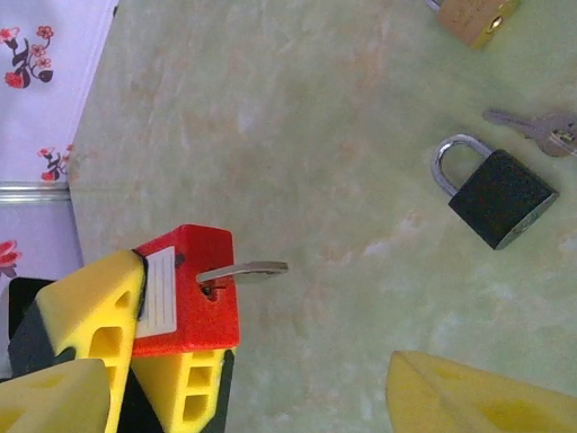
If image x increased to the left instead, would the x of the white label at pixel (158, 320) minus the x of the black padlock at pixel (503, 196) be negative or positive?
Positive.
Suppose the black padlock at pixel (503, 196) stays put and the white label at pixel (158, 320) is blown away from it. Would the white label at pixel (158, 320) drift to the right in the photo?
No.
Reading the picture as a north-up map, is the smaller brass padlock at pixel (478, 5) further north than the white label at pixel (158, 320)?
Yes.
